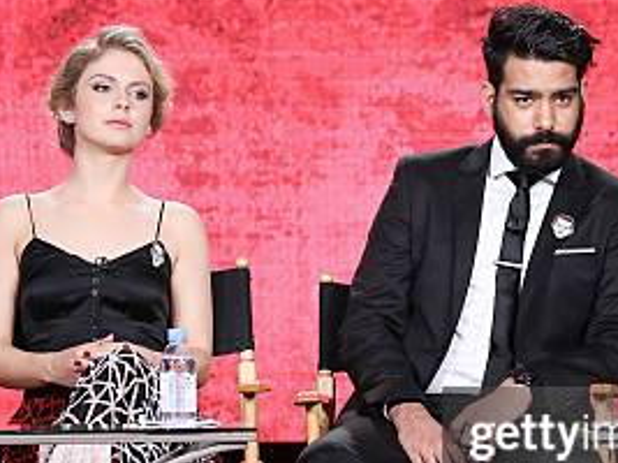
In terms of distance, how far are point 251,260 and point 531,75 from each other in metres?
2.79

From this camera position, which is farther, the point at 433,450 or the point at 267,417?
the point at 267,417

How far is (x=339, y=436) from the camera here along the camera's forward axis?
907cm

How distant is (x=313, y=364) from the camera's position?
12.3 m

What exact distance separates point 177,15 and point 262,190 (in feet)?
1.78

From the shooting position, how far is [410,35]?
39.9 feet

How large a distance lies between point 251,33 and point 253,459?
327 centimetres

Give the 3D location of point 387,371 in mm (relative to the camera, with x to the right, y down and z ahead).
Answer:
(166, 296, 9270)

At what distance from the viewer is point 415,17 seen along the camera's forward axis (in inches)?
478

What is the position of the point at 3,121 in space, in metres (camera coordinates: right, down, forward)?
(-0.85, -0.31, 12.20)

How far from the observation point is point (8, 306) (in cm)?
984

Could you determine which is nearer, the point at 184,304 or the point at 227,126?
the point at 184,304

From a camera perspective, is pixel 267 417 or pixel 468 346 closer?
pixel 468 346

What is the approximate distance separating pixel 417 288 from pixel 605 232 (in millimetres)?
433

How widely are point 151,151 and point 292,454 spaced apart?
0.94 m

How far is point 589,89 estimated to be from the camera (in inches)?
478

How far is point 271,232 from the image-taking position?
40.0 feet

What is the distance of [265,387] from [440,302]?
0.44 m

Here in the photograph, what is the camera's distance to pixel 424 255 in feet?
31.6

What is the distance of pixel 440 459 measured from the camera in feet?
29.2

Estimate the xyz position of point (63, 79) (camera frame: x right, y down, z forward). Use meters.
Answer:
(-0.57, -0.35, 10.16)
